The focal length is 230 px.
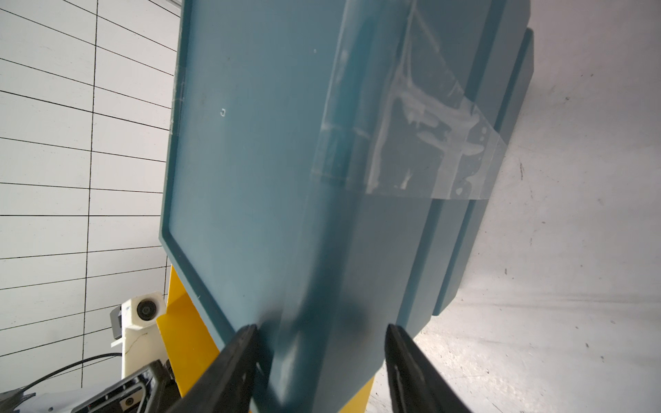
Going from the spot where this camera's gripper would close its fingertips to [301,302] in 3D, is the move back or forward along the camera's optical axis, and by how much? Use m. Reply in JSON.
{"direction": "back", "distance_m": 0.027}

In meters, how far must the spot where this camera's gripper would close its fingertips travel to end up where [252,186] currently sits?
0.066

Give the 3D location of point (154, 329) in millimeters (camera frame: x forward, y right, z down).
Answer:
(249, -181, 124)

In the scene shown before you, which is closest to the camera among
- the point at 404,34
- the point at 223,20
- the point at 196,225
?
the point at 404,34

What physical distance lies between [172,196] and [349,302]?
167 millimetres

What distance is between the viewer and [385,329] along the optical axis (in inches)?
4.00

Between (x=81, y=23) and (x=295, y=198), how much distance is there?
2.455ft

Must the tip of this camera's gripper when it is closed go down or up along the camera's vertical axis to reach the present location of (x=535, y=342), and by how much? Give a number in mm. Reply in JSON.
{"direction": "down", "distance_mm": 57}

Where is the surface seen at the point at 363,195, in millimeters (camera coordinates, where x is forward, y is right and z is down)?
(64, 11, -3)

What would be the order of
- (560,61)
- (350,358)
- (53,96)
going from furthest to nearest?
(53,96)
(560,61)
(350,358)

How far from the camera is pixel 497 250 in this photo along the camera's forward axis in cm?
21.5

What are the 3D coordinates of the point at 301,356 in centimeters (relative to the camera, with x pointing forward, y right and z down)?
(7.0, -0.6, 4.2)

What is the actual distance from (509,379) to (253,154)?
0.912 feet

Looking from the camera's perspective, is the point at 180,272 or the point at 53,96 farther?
the point at 53,96

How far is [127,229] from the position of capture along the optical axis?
0.602 m

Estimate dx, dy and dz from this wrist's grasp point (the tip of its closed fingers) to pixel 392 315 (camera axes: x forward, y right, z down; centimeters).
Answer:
(0.8, 3.0, -0.5)

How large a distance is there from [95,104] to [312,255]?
72.9 cm

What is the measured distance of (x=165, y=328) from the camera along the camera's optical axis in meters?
0.232

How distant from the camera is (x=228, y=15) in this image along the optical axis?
116mm

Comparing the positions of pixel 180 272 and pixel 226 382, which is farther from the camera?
pixel 180 272

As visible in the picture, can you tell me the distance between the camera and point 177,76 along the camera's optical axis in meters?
0.160

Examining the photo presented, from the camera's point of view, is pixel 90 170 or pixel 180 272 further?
pixel 90 170

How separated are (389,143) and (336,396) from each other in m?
0.085

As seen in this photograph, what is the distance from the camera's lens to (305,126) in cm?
7.3

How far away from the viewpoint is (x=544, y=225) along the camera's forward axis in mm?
194

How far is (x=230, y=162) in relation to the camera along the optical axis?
112 mm

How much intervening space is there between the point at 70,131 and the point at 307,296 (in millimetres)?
724
